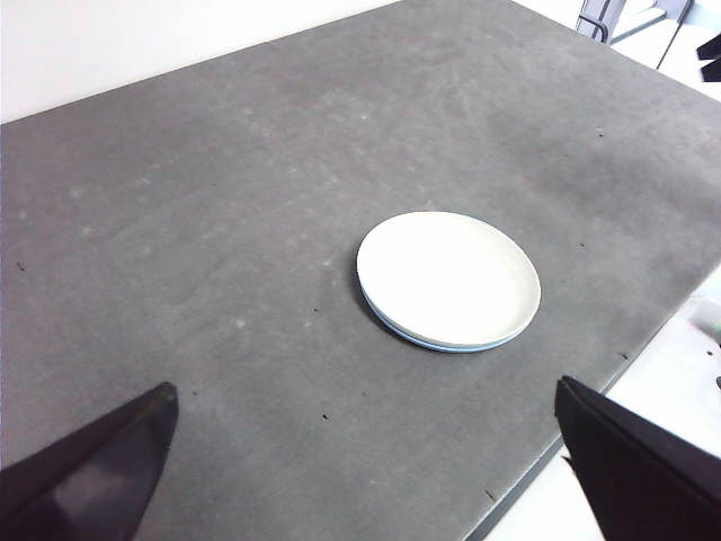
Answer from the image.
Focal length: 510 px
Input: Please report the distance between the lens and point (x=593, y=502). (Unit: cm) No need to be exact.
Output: roughly 11 cm
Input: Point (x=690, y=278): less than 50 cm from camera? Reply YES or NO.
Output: NO
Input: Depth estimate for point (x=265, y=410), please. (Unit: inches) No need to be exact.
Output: roughly 19 in
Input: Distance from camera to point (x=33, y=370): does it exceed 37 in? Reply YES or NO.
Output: NO
